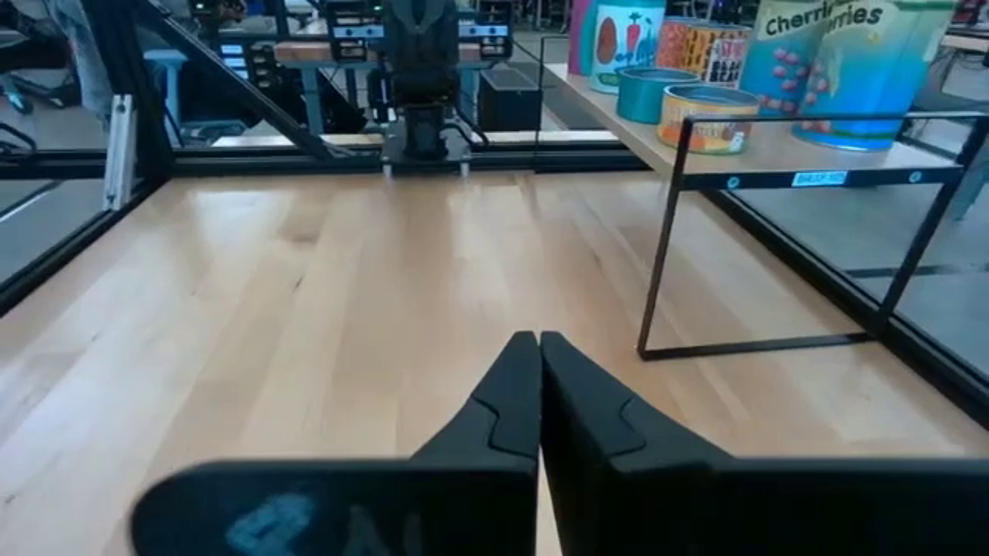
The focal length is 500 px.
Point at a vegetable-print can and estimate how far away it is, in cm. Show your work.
Pixel: (615, 33)
Edges: (595, 43), (656, 50)
Span in the image = √((656 − 595)² + (50 − 43)²) = 61 px
Actual span ≈ 5.8 cm
Depth = focal length × actual span ÷ span in the image = 500 × 5.8 ÷ 61 = 47.5 cm
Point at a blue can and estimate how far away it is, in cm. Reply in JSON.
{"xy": [643, 82], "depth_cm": 38.4}
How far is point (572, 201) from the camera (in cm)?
62.7
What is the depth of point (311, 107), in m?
2.072
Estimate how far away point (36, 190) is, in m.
0.633
